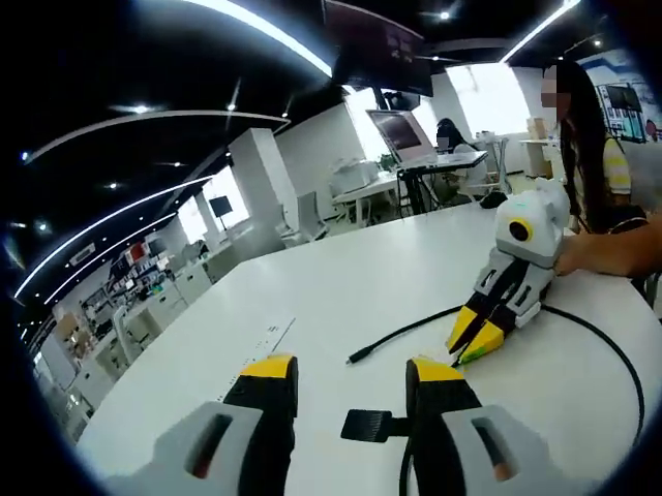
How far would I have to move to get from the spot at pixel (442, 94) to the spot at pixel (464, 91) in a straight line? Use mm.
503 millimetres
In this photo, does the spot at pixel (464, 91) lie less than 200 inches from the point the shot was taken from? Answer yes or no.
yes
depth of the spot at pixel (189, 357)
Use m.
0.354 metres
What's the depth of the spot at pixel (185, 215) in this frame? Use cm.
485.3 centimetres
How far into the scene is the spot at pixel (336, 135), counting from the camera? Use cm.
409.1 centimetres
